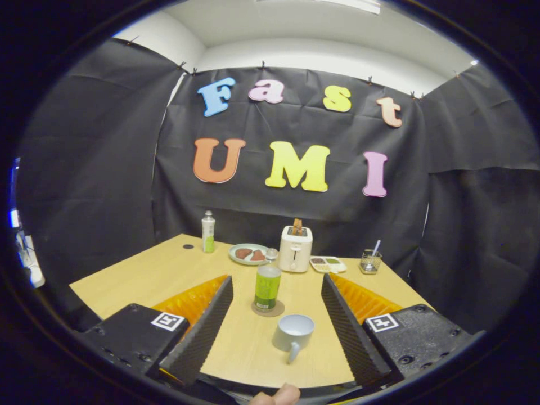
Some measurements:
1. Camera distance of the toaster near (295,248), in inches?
26
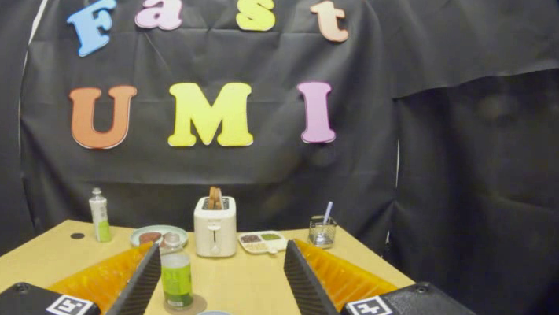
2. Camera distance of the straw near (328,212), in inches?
33
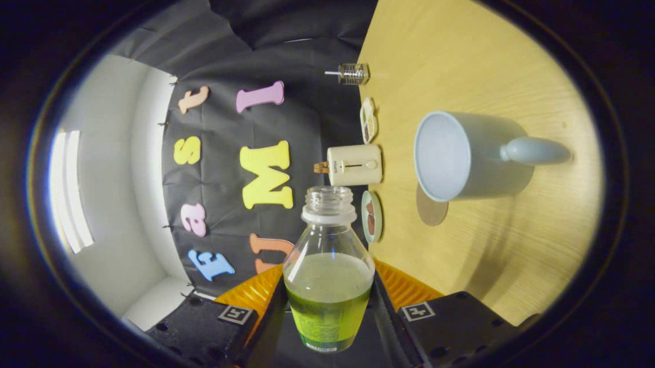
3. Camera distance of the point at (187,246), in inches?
36
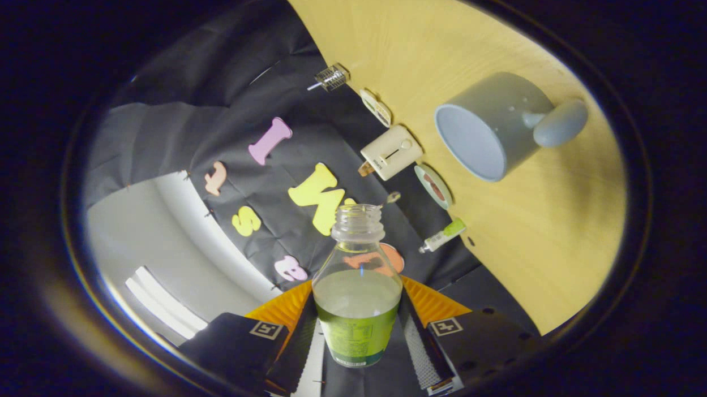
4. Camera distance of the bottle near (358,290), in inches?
4
